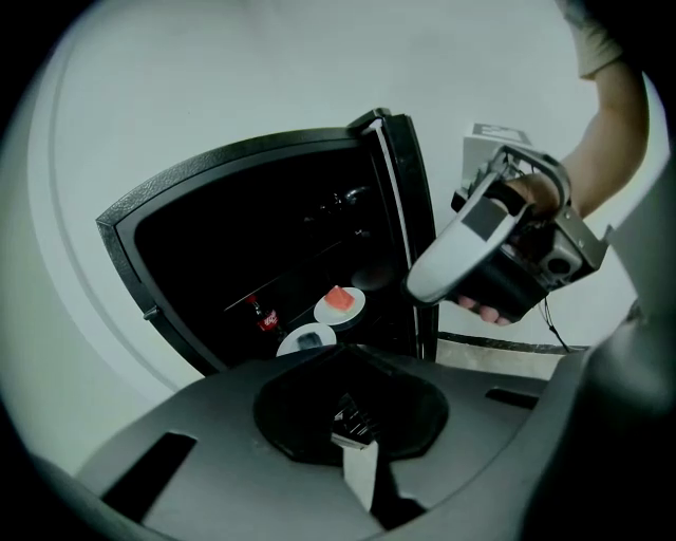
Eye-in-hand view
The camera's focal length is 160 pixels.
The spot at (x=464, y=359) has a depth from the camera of 0.692 meters.
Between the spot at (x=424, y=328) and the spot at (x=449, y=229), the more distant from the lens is the spot at (x=424, y=328).
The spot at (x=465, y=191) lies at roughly 0.129 meters from the camera.
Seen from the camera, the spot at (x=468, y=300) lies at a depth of 0.096 meters.
